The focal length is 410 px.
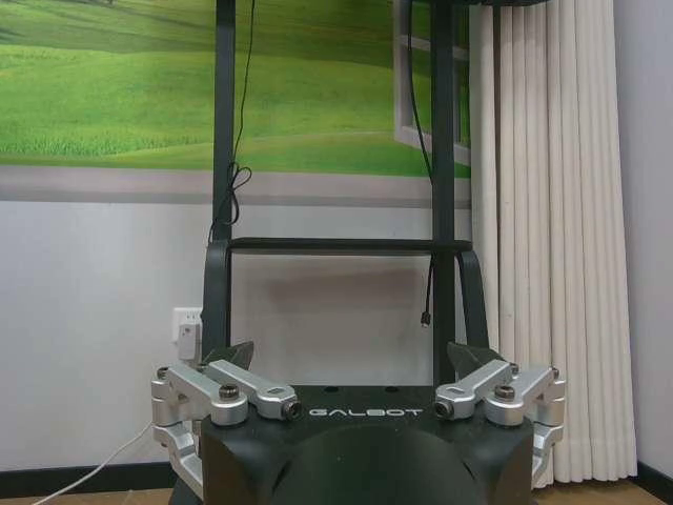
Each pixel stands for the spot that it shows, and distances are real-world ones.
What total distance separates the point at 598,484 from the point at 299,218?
1.000 meters

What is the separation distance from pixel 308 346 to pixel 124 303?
0.463 m

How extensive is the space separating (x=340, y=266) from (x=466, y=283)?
336 millimetres

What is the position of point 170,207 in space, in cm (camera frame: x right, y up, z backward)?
(-39.3, 11.9, -101.4)

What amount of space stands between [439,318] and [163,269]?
0.679m

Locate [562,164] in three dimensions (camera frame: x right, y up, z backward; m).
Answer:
(0.566, 0.223, -0.997)

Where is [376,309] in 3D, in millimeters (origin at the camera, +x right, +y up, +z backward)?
(122, -141, -1079)

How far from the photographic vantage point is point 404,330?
1.088 m

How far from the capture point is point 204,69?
103.1 cm

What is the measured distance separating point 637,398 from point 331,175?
949 mm

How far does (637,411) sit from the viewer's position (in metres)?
1.014

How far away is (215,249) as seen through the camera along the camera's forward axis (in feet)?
2.596

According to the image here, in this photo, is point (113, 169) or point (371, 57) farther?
point (371, 57)

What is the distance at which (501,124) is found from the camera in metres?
0.988

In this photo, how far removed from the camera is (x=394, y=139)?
1.093m

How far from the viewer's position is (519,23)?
99.6 centimetres

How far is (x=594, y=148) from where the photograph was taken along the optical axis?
1007 millimetres

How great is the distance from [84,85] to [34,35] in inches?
6.36

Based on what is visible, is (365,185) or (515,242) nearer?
(515,242)

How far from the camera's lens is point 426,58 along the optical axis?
110.7cm
